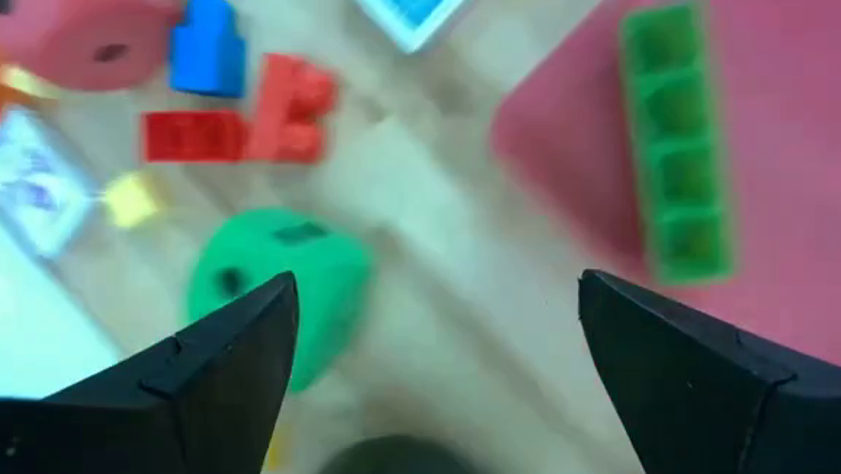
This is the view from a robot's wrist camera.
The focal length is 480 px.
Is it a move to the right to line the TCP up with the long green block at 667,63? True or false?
true
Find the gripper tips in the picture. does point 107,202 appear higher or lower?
higher
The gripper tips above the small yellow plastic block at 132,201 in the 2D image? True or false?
false
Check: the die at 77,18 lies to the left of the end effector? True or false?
true
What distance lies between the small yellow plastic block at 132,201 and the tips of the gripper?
293 mm
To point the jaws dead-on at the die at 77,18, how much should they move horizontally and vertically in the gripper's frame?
188 mm left, 68 mm up
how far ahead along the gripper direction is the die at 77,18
178 mm
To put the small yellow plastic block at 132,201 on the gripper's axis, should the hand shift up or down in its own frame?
down
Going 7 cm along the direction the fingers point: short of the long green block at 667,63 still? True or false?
true
